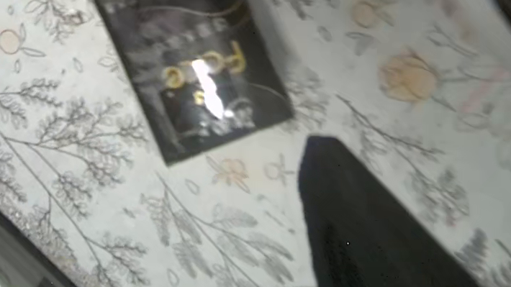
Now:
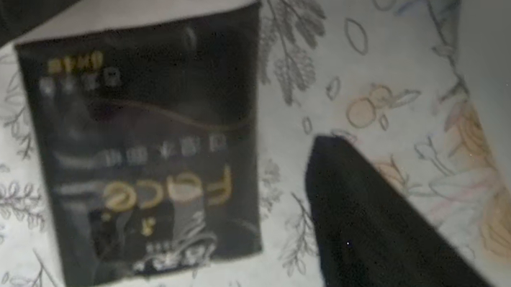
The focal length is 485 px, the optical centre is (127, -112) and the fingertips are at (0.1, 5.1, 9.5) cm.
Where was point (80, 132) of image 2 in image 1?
[136, 34]
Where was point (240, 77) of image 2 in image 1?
out of view
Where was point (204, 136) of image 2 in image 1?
[210, 21]
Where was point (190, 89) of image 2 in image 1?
out of view
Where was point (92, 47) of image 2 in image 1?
out of view
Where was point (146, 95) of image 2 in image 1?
[166, 0]
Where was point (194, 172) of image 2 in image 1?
[214, 50]
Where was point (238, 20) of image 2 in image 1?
out of view
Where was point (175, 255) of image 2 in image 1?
[226, 120]
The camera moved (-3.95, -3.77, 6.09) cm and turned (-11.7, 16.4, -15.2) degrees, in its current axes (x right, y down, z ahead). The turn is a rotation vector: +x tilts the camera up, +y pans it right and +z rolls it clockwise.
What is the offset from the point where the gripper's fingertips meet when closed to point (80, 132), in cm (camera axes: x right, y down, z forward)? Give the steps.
Same point in image 1: (136, 34)
Lens distortion: small
With the camera's turn undone = (136, 34) rotated by (11.7, -16.4, 15.2) degrees = (-29, -86)
Parallax in y = -86 - 132 = -218 px
Pixels from centre = -86 - (-112) = 26 px
Depth = (focal length * move down - pixels from centre * move ahead) / parallax = (485 * (-3.77) - 26 * 6.09) / (-218) = (-1828.45 - 158.34) / (-218) = -1986.79 / (-218) = 9.1 cm
Right of the camera: about -0.9 cm
Down from the camera: about 4.3 cm
Offset = (right, down, depth) - fingertips = (-0.9, 4.3, 9.1) - (0.1, 5.1, 9.5) = (-1.0, -0.8, -0.4) cm
Would closing now pinch that exact spot? yes
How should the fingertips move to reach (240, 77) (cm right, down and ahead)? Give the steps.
Same point in image 1: out of view, so can't triangulate
Estimated depth: about 9.2 cm
Right of the camera: about 2.1 cm
Down from the camera: about 3.3 cm
Offset = (right, down, depth) - fingertips = (2.1, 3.3, 9.2) - (0.1, 5.1, 9.5) = (2.0, -1.8, -0.3) cm
Would closing now pinch that exact spot? maybe
